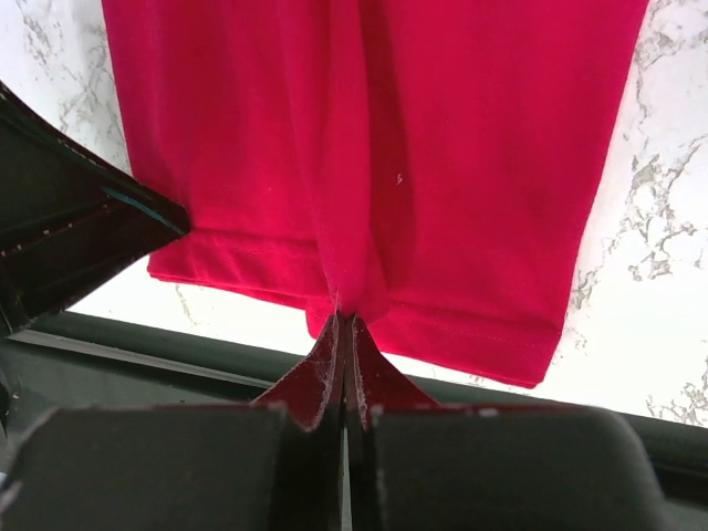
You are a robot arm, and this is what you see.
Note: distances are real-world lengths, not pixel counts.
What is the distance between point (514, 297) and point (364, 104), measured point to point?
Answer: 3.5 inches.
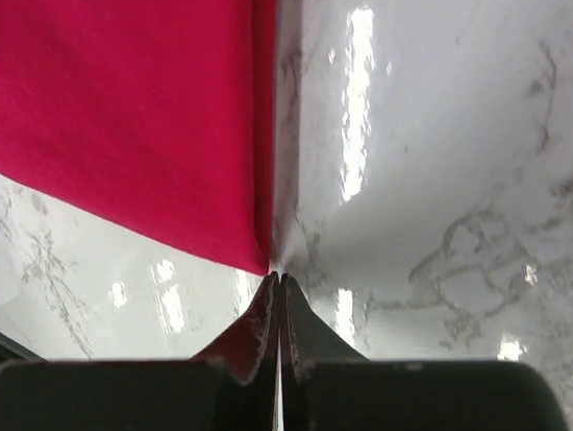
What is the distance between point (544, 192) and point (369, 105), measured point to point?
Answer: 1.9 inches.
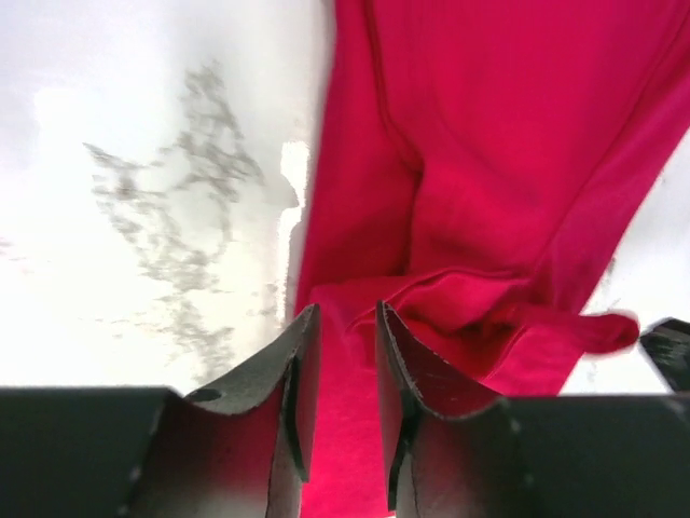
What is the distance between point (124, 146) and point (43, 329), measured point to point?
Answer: 3.4 inches.
